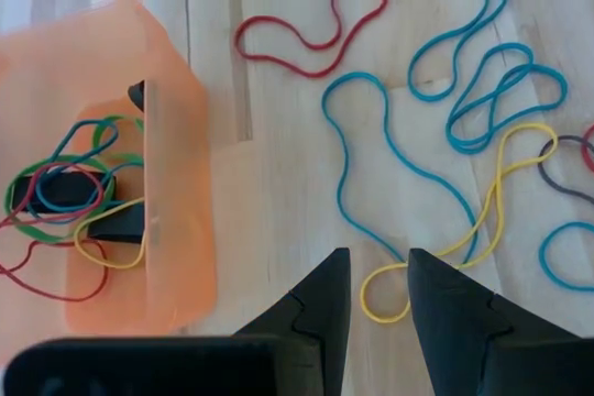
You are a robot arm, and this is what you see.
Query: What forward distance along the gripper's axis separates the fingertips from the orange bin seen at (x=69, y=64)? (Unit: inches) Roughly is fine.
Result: 6 inches
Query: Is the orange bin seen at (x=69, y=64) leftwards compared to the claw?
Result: Yes
